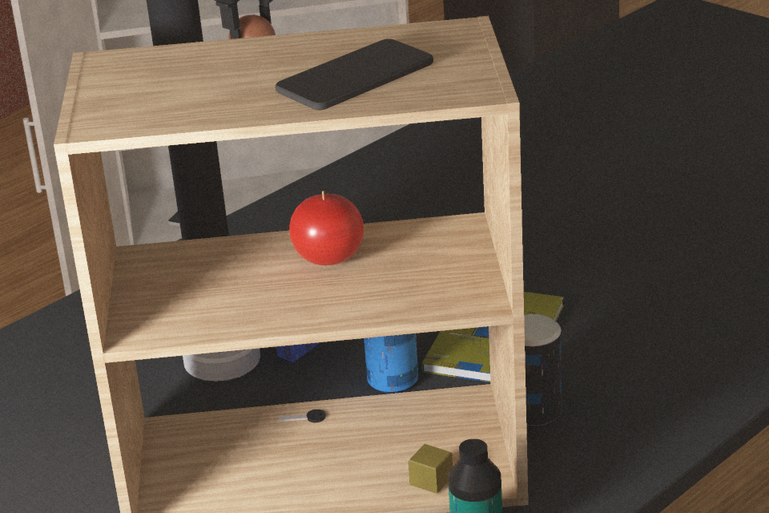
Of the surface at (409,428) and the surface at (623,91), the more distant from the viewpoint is the surface at (623,91).
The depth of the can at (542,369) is 1.9 metres.
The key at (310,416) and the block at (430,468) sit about 0.2 metres from each other.
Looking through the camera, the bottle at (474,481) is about 1.7 metres away.
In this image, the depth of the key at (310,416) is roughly 2.0 metres.
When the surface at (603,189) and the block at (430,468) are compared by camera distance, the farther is the surface at (603,189).
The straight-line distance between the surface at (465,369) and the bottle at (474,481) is 0.3 metres.
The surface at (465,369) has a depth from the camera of 2.1 metres.
